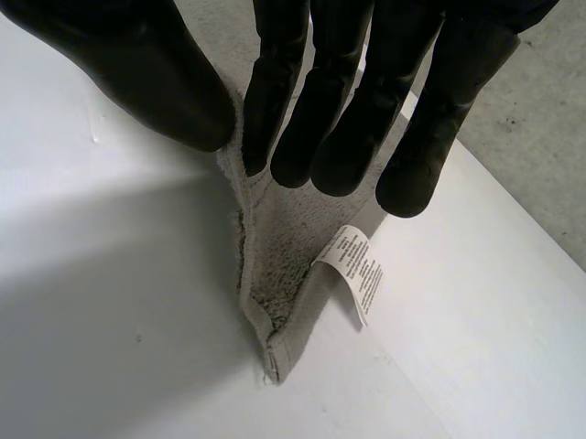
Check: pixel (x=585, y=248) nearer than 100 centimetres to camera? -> yes
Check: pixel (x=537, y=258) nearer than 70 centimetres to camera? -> yes
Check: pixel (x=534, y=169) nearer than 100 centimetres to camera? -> yes
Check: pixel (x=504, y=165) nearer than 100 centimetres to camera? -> yes
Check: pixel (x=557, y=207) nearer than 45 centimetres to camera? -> no
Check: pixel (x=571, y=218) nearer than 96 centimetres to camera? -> yes
